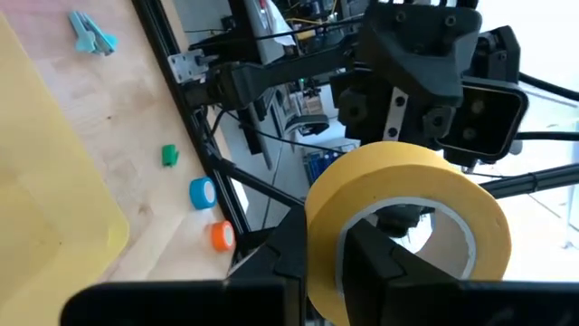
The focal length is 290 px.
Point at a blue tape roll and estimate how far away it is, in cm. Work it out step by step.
Pixel: (202, 186)
Edge pixels: (200, 178), (205, 208)
Size in the image = sqrt((205 - 200)^2 + (208 - 178)^2) = 30 px
Actual size: about 5.7 cm
Distance from the camera = focal length * actual size / size in the image = 290 * 5.7 / 30 = 55.1 cm
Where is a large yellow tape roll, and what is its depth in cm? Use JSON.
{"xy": [391, 173], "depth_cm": 8.0}
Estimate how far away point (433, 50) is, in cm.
15.6
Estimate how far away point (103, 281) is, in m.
0.324
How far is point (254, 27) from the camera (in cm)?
79.7
